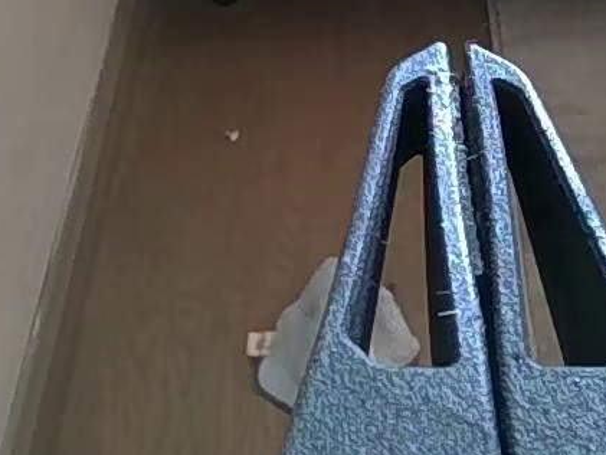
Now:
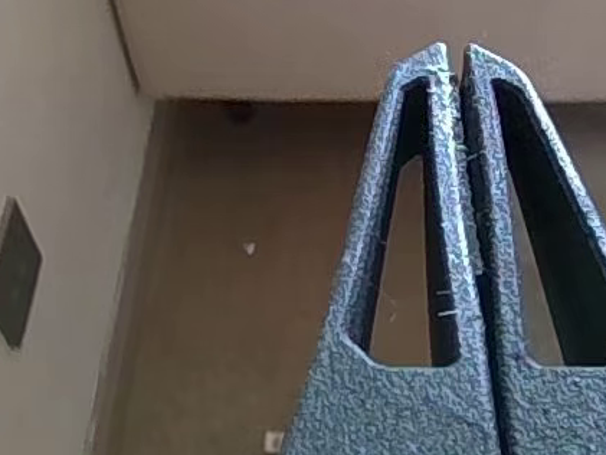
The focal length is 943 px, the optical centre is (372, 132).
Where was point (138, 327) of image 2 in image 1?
[101, 218]
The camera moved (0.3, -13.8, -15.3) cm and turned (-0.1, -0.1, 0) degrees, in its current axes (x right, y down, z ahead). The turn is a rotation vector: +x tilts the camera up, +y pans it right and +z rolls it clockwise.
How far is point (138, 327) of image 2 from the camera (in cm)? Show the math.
In image 1: (101, 218)
Lens distortion: small
With the camera's turn undone = (101, 218) rotated by (0.1, 0.1, 0) degrees = (103, 216)
Shift in y = 216 - 327 = -111 px
Pixels from centre = 216 - 132 = 84 px
Depth = (focal length * move down - pixels from centre * move ahead) / shift = (943 * (-13.8) - 84 * (-15.3)) / (-111) = (-13013.4 - (-1285.2)) / (-111) = -11728.2 / (-111) = 105.7 cm
